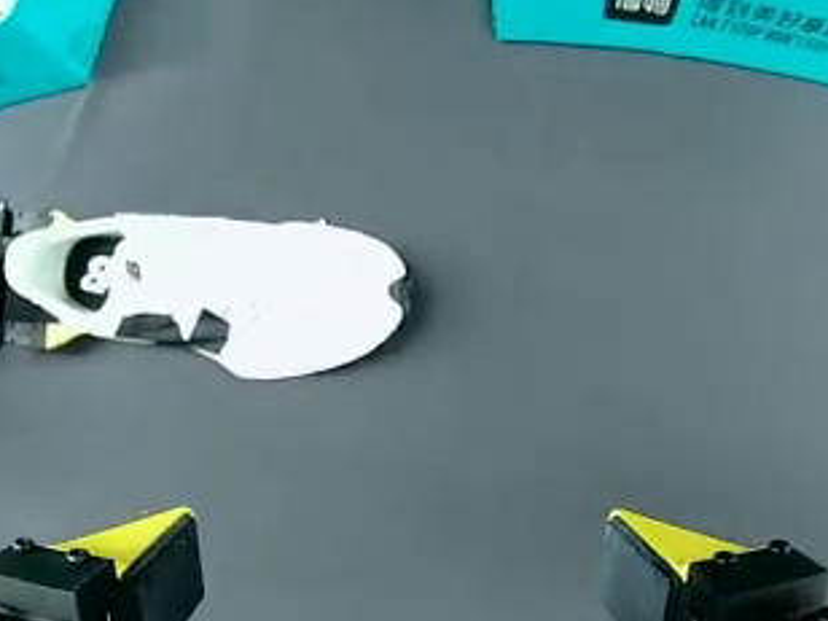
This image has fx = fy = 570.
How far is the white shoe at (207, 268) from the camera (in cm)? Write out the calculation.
Actual size ~ 9.1 cm
Edge pixels: (202, 354), (210, 219)
Size in pixels = sqrt((210 - 202)**2 + (354 - 219)**2) = 135 px
Distance from the camera = focal length * actual size / size in pixels = 570 * 9.1 / 135 = 38.4 cm
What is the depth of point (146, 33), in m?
0.474
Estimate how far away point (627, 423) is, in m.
0.377
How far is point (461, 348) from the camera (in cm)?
39.8
